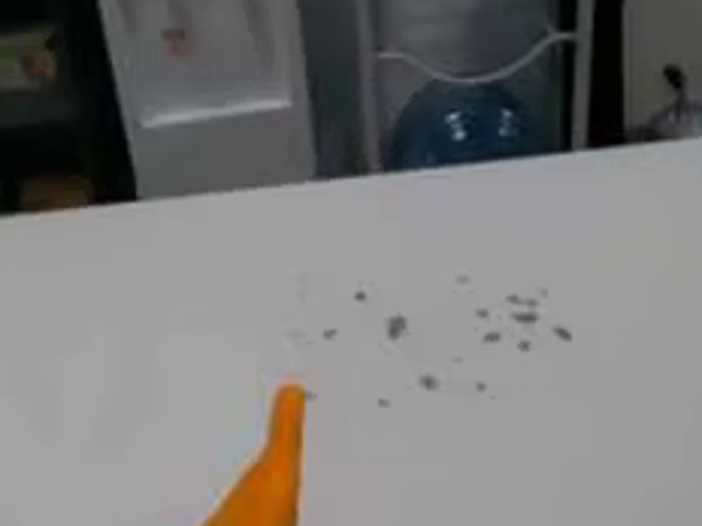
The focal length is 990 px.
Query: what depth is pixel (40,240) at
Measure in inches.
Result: 21.5
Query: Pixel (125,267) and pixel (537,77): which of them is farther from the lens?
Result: pixel (537,77)
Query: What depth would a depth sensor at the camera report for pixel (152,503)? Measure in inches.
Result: 14.1
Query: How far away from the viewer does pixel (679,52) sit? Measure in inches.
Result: 78.3
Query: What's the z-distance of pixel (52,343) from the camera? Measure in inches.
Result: 17.9
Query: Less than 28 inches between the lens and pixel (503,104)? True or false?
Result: false
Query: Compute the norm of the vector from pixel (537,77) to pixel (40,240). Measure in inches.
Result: 50.1
